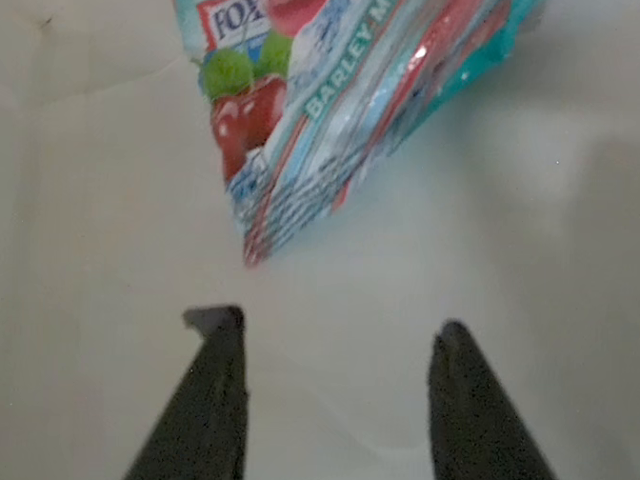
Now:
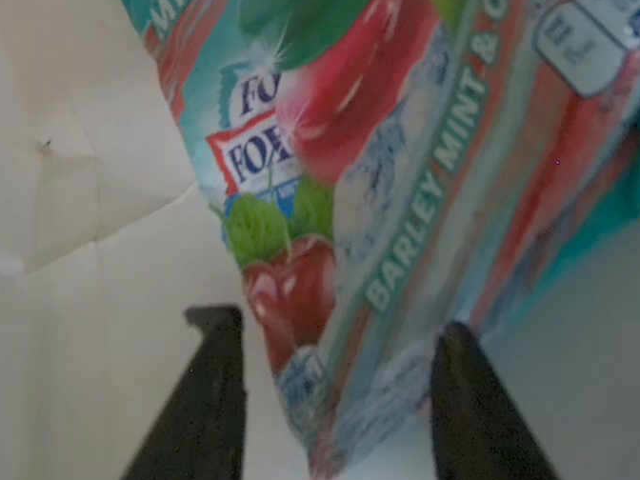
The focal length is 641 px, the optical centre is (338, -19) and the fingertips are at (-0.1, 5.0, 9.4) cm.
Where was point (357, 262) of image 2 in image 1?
[302, 88]
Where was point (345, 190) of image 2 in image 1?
[300, 41]
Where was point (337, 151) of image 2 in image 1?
[299, 13]
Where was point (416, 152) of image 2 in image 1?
[357, 11]
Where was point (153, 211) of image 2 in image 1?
[133, 79]
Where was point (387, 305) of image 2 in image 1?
[319, 114]
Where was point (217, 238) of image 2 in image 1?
[193, 84]
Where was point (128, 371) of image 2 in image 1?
[101, 190]
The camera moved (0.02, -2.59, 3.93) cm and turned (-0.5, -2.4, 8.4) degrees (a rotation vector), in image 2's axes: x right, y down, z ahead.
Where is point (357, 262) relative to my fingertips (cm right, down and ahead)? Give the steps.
Same point in image 1: (302, 88)
Lens distortion: small
Corrected for the turn = (302, 88) rotated by (0.5, 2.4, -8.4) degrees = (344, 84)
Disparity in y = 84 − 262 = -178 px
Pixels from centre = 84 − (-19) = 103 px
Depth = (focal length × move down − pixels from centre × move ahead) ÷ disparity = (641 × (-2.59) − 103 × 3.93) ÷ (-178) = (-1660.19 − 404.79) ÷ (-178) = -2064.98 ÷ (-178) = 11.6 cm
Right of the camera ≈ 0.3 cm
Down from the camera ≈ 4.8 cm
Offset = (right, down, depth) − fingertips = (0.3, 4.8, 11.6) − (-0.1, 5.0, 9.4) = (0.4, -0.2, 2.2) cm
Would closing now pinch that exact spot? no
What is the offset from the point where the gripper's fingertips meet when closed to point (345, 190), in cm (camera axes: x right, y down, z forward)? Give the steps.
Same point in image 1: (300, 41)
Lens distortion: small
Corrected for the turn = (300, 41) rotated by (0.5, 2.4, -8.4) degrees = (336, 38)
Disparity in y = 38 − 190 = -152 px
Pixels from centre = 38 − (-19) = 57 px
Depth = (focal length × move down − pixels from centre × move ahead) ÷ disparity = (641 × (-2.59) − 57 × 3.93) ÷ (-152) = (-1660.19 − 224.01) ÷ (-152) = -1884.2 ÷ (-152) = 12.4 cm
Right of the camera ≈ 0.1 cm
Down from the camera ≈ 3.8 cm
Offset = (right, down, depth) − fingertips = (0.1, 3.8, 12.4) − (-0.1, 5.0, 9.4) = (0.2, -1.2, 3.0) cm
Would closing now pinch that exact spot? no
